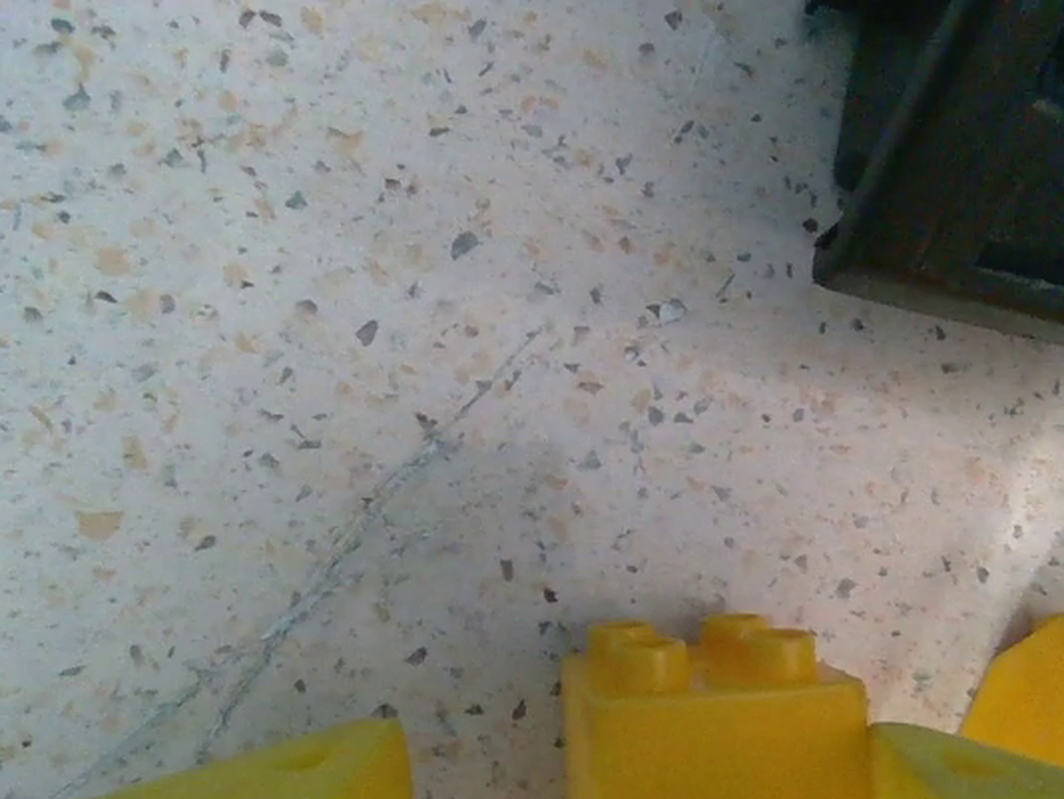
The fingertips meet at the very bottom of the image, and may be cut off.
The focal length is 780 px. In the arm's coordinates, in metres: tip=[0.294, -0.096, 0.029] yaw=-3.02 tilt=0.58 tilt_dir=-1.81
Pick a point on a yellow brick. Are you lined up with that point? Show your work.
Yellow brick: at (716, 798)
Going straight down, the gripper lands at: (632, 762)
Error right in the picture ≈ 0.008 m
Error up in the picture ≈ -0.001 m
Picture right, in the arm's axes = (cos(yaw), sin(yaw)) = (cos(-3.02), sin(-3.02)) = (-0.993, -0.121)
Picture up, in the arm's axes = (-sin(yaw), cos(yaw)) = (0.121, -0.993)
Move = error right × picture right + error up × picture up = 0.008 × (-0.993, -0.121) + (-0.001) × (0.121, -0.993) = (-0.008, 0.000) m
New position = tip + move = (0.294, -0.096) + (-0.008, 0.000) = (0.286, -0.096) m
Length of the move = √((-0.008)² + 0.000²) = 0.008 m
Lined up (within 0.02 m)? 0.008 < 0.02, so yes
